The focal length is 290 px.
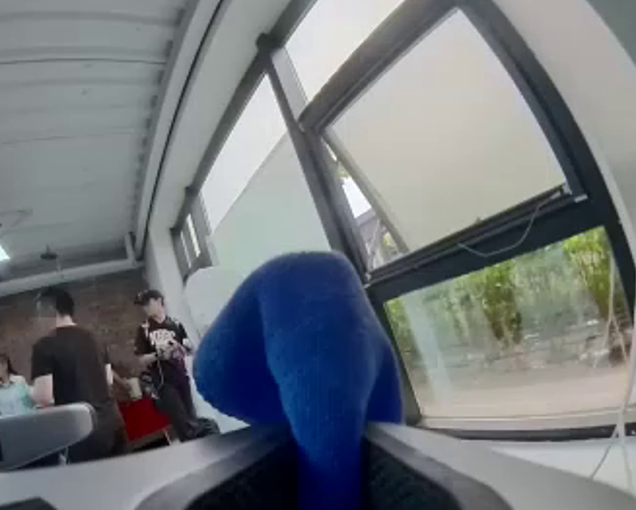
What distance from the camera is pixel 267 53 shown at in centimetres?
146.4

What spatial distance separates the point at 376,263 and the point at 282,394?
1.193 metres

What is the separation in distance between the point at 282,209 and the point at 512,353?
1348mm

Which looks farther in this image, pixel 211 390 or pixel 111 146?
pixel 111 146

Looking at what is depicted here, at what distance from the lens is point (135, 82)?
1745 mm

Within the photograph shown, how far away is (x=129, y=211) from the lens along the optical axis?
10.366ft

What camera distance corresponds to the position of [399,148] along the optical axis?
1.175m

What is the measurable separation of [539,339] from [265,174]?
1.619 meters

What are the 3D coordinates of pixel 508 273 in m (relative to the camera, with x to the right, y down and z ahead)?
(0.633, 0.055, 0.865)

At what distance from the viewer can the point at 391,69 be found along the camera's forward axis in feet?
3.538

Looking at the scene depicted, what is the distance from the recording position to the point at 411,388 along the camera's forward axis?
121.0 centimetres

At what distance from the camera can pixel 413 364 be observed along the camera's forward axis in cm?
121.9

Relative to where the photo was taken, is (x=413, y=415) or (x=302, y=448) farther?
(x=413, y=415)

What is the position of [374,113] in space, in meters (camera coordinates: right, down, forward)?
(0.240, -0.617, 1.204)

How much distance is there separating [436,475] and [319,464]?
0.120 feet

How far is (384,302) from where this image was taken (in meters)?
1.252

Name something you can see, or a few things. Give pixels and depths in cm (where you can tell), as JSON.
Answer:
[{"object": "cloth", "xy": [300, 361], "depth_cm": 9.2}, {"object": "window glass", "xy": [487, 205]}]

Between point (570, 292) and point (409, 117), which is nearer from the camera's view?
point (570, 292)
